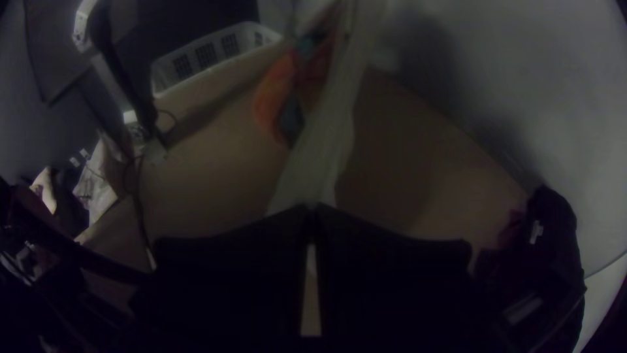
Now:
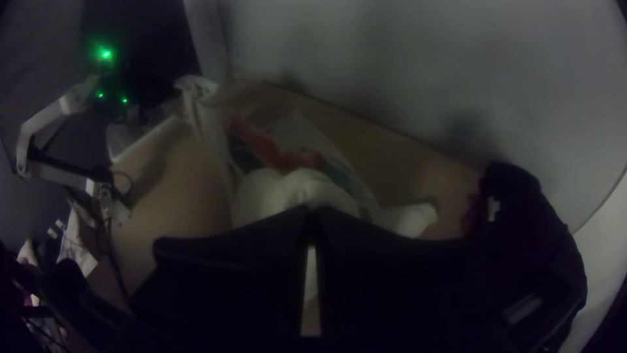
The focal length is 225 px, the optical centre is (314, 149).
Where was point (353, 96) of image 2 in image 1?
[419, 79]
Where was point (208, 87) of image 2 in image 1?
[269, 38]
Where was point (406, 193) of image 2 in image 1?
[458, 192]
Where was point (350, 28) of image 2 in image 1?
[431, 11]
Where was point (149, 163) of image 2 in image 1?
[195, 104]
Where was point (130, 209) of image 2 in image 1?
[168, 150]
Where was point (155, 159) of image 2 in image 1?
[203, 102]
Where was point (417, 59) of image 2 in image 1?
[492, 61]
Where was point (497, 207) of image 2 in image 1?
[540, 232]
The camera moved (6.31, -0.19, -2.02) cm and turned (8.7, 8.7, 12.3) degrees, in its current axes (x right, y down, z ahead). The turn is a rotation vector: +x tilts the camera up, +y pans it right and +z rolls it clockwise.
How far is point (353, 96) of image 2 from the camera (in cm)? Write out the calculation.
Match in image 1: (419, 79)
Lens distortion: too large to triangulate
Depth ~ 77.5 cm
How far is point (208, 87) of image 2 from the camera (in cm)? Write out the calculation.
Match in image 1: (269, 38)
Lens distortion: too large to triangulate
Depth ~ 90.5 cm
